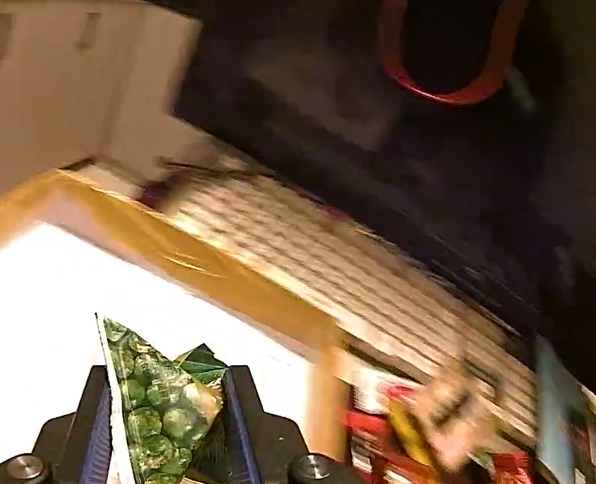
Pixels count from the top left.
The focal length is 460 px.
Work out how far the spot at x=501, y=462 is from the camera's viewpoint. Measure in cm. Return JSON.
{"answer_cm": 33.5}
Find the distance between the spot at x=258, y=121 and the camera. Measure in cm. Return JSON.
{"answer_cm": 43.7}
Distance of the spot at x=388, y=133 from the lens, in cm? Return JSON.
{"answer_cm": 41.7}
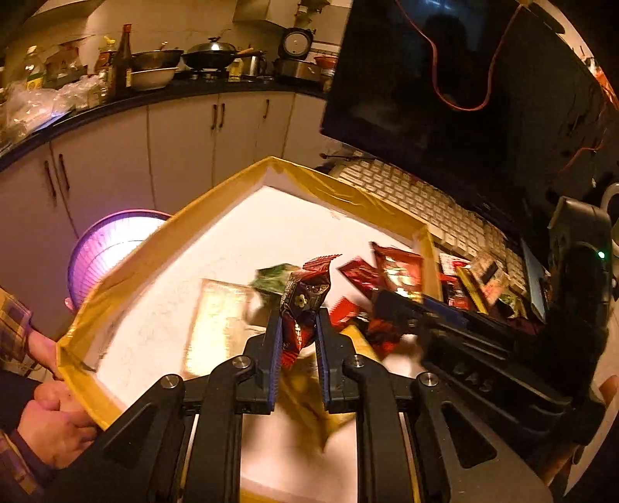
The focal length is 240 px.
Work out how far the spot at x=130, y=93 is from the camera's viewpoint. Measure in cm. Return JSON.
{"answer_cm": 52.2}
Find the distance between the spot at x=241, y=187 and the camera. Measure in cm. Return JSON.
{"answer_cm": 25.6}
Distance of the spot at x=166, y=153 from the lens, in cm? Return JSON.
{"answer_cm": 79.8}
